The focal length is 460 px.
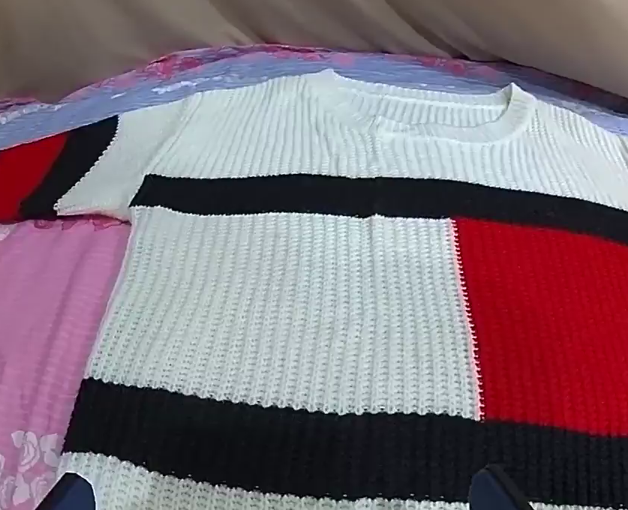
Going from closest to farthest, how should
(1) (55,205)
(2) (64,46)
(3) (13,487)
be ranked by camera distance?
1. (3) (13,487)
2. (1) (55,205)
3. (2) (64,46)

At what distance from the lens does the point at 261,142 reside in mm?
394

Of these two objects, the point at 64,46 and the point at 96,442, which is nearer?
the point at 96,442

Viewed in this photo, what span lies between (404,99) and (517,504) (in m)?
0.434

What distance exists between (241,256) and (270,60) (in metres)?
0.369

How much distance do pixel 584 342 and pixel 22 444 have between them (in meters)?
0.351

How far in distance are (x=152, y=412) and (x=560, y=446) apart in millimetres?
222

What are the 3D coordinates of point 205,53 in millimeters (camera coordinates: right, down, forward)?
(-141, -281, 583)

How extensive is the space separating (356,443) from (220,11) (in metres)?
0.559

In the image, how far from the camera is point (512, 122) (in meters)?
0.434

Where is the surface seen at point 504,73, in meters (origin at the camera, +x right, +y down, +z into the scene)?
(0.255, -0.254, 0.558)

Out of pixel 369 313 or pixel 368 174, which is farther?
pixel 368 174

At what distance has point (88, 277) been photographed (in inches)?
11.87

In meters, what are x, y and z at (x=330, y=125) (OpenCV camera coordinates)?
(0.016, -0.120, 0.417)

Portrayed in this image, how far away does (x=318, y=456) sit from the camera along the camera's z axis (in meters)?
0.211

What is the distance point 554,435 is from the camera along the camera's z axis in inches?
8.55

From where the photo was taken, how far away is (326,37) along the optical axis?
22.69 inches

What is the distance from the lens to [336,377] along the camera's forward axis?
0.790ft

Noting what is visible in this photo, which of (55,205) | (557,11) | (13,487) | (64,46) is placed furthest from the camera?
(64,46)

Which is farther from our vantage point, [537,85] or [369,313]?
[537,85]

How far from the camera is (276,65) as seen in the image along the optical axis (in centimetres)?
55.2

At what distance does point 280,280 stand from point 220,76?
344mm

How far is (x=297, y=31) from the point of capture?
1.881 ft
